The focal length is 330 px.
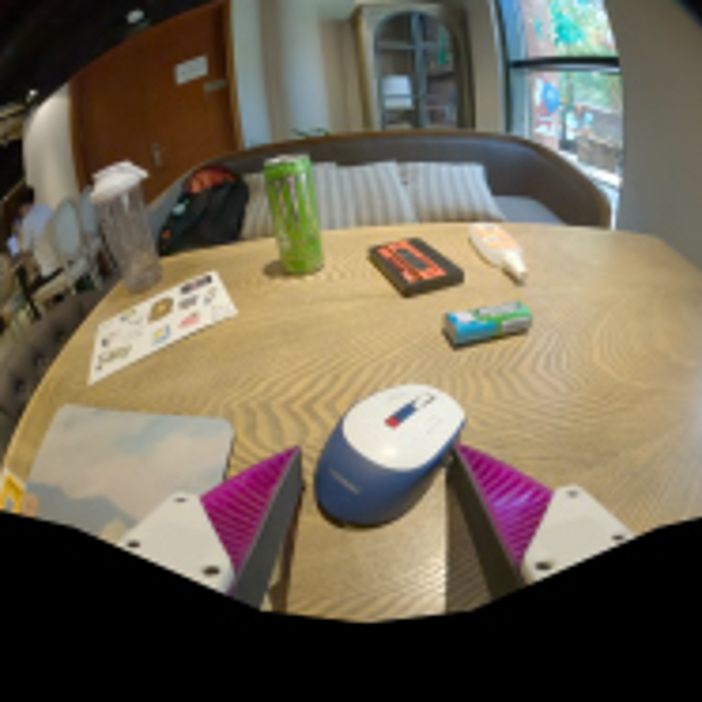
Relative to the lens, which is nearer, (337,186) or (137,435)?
(137,435)

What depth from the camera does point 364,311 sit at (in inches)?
13.52

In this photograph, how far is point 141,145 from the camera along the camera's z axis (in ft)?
7.079

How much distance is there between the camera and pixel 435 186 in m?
1.084

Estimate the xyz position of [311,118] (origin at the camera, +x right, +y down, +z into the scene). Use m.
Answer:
(-0.345, -1.852, 2.168)

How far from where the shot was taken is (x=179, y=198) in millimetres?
1259

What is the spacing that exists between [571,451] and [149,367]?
1.304ft

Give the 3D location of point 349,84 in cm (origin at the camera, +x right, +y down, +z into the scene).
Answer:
(-4.6, -216.5, 205.3)

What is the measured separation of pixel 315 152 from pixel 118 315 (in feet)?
3.842

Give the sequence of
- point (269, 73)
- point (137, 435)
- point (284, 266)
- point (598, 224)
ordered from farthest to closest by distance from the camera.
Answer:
1. point (269, 73)
2. point (598, 224)
3. point (284, 266)
4. point (137, 435)

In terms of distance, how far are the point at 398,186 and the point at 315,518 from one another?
1.170m

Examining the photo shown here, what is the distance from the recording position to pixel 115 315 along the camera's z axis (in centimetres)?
41.5

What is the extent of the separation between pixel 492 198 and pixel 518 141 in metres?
0.446

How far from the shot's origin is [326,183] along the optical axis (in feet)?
3.658

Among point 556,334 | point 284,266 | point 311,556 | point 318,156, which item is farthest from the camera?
point 318,156

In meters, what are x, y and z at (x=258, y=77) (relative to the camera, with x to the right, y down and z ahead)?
(-0.825, -2.263, 1.963)

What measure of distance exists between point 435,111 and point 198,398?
9.076 ft

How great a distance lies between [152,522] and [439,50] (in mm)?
3005

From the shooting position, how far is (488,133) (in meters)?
1.160

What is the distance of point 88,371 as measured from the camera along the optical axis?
0.317 metres

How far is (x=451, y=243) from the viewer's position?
0.455 metres

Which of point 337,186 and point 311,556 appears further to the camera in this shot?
point 337,186

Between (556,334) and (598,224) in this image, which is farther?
(598,224)
